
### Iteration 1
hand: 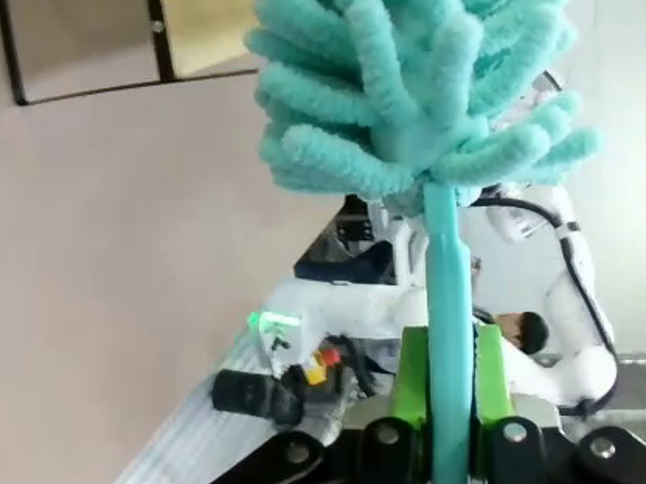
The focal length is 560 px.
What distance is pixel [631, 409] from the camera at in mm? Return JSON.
{"estimate_mm": 3469}

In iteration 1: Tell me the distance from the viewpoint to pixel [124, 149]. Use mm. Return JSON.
{"estimate_mm": 541}

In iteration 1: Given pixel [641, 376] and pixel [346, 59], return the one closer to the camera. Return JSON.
{"estimate": "pixel [346, 59]"}


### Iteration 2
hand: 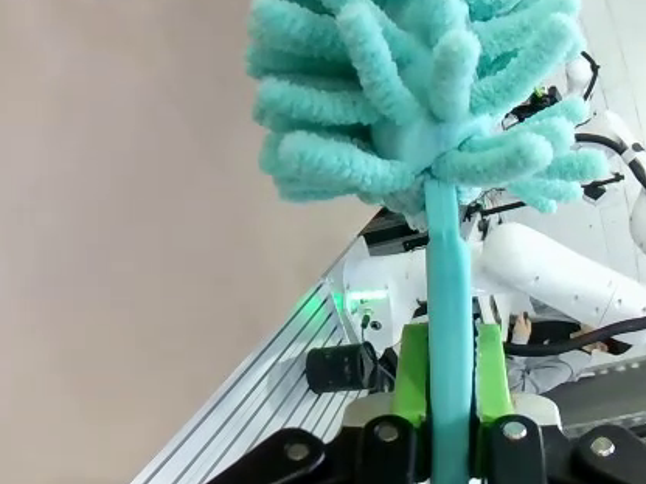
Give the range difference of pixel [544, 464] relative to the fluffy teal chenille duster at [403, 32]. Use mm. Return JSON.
{"estimate_mm": -26}

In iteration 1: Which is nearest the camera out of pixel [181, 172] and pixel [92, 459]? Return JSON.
{"estimate": "pixel [92, 459]"}


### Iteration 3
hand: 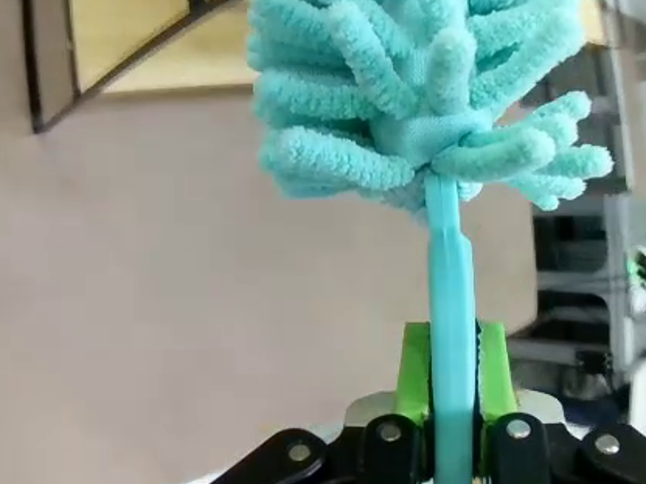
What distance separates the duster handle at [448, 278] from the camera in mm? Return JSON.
{"estimate_mm": 120}


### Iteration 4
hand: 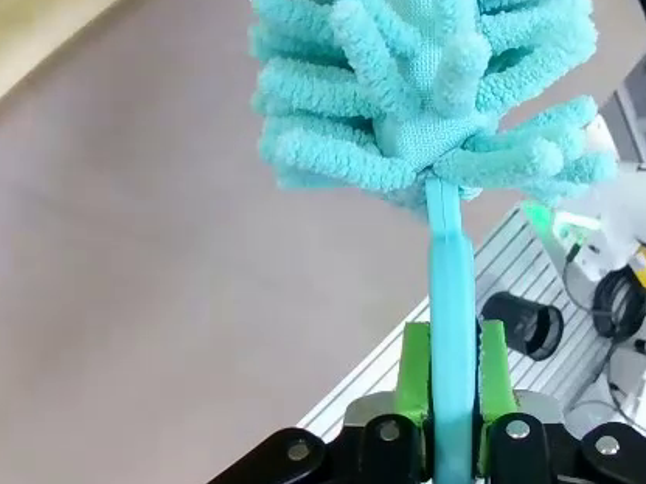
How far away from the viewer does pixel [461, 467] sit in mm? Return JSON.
{"estimate_mm": 109}

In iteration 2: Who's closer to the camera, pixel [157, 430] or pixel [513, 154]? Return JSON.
{"estimate": "pixel [513, 154]"}


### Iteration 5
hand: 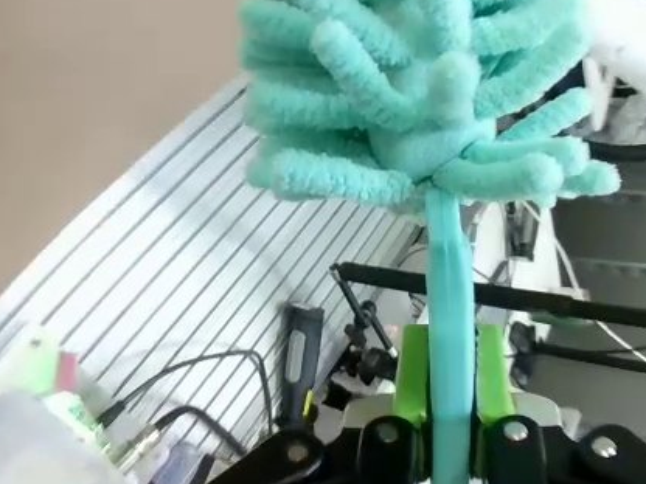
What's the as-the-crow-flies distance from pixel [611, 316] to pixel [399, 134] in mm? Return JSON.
{"estimate_mm": 449}

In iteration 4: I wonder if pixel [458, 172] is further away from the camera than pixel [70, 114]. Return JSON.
{"estimate": false}

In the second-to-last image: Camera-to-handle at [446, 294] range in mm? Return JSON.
{"estimate_mm": 118}

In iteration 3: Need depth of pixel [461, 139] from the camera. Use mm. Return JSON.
{"estimate_mm": 129}

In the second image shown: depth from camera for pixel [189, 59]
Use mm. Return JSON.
{"estimate_mm": 546}

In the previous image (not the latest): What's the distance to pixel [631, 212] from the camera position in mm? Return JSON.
{"estimate_mm": 720}

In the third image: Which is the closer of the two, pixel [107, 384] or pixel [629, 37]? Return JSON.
{"estimate": "pixel [107, 384]"}

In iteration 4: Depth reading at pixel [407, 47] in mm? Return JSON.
{"estimate_mm": 117}

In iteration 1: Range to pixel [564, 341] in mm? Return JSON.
{"estimate_mm": 1038}

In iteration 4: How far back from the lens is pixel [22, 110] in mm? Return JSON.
{"estimate_mm": 409}

